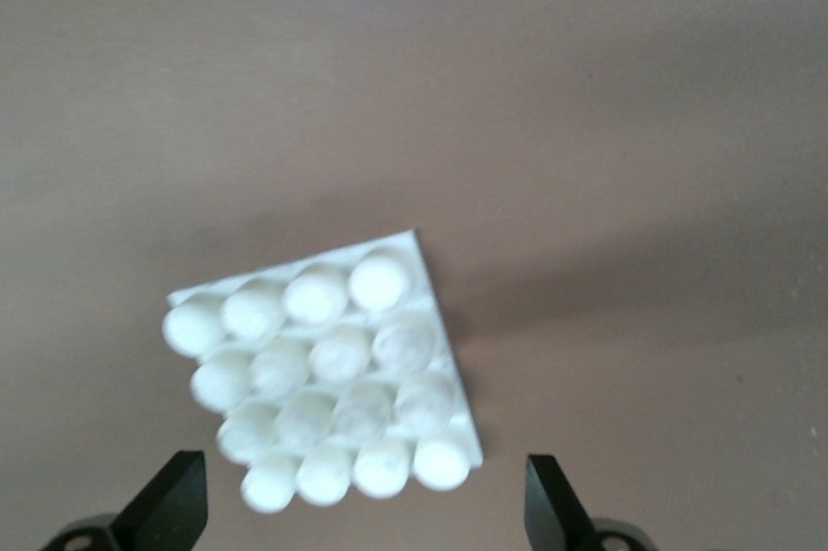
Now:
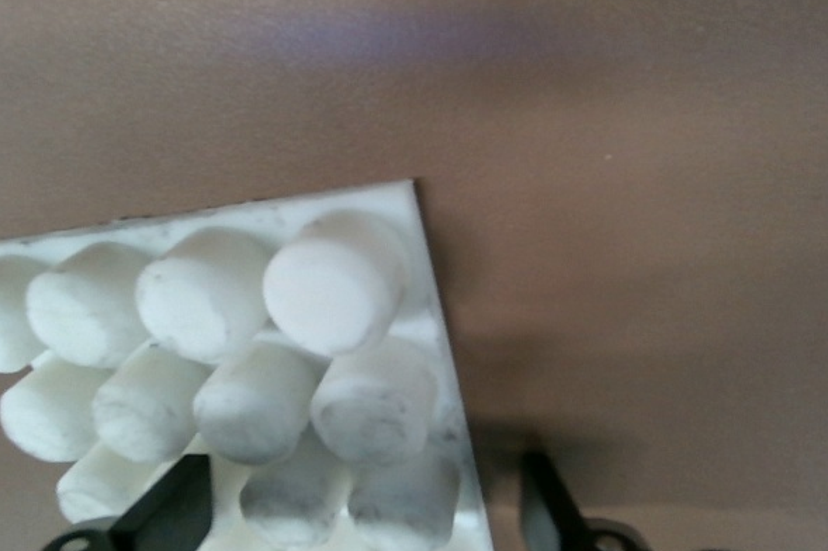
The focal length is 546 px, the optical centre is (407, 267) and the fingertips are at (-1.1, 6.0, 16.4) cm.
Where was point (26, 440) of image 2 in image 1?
[210, 395]
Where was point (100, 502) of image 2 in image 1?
[248, 434]
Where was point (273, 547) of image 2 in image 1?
[351, 449]
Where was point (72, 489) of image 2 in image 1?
[230, 430]
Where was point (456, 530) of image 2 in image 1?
[455, 427]
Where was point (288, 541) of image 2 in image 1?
[362, 436]
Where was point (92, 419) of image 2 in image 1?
[250, 375]
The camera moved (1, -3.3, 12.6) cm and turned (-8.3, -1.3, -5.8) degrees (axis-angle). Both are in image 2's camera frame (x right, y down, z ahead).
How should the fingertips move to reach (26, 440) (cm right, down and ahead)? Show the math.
In image 1: (210, 395)
Lens distortion: small
Corrected for the turn = (210, 395) rotated by (8.3, 1.3, 5.8) degrees = (220, 294)
Parallax in x = 220 - 26 = 194 px
Pixels from centre = 220 - 407 = -187 px
Depth = (focal length * move right - pixels from centre * move ahead) / parallax = (546 * 1 - (-187) * 12.6) / 194 = (546 - (-2356.2)) / 194 = 2902.2 / 194 = 15.0 cm
Right of the camera = (x - centre x) * depth / focal length = (26 - 407) * 15.0 / 546 = -10.5 cm
Down from the camera = (y - centre y) * depth / focal length = (440 - 267) * 15.0 / 546 = 4.8 cm
From the fingertips = (right, down, depth) - fingertips = (-10.5, 4.8, 15.0) - (-1.1, 6.0, 16.4) = (-9.4, -1.2, -1.4) cm
Between the fingers? no
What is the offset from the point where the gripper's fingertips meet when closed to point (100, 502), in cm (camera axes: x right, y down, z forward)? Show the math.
In image 1: (248, 434)
Lens distortion: small
Corrected for the turn = (248, 434) rotated by (8.3, 1.3, 5.8) degrees = (254, 335)
Parallax in y = 335 - 502 = -167 px
Pixels from centre = 335 - 267 = 68 px
Depth = (focal length * move down - pixels from centre * move ahead) / parallax = (546 * (-3.3) - 68 * 12.6) / (-167) = (-1801.8 - 856.8) / (-167) = -2658.6 / (-167) = 15.9 cm
Right of the camera = (x - centre x) * depth / focal length = (100 - 407) * 15.9 / 546 = -8.9 cm
Down from the camera = (y - centre y) * depth / focal length = (502 - 267) * 15.9 / 546 = 6.8 cm
From the fingertips = (right, down, depth) - fingertips = (-8.9, 6.8, 15.9) - (-1.1, 6.0, 16.4) = (-7.8, 0.8, -0.5) cm
Between the fingers? no
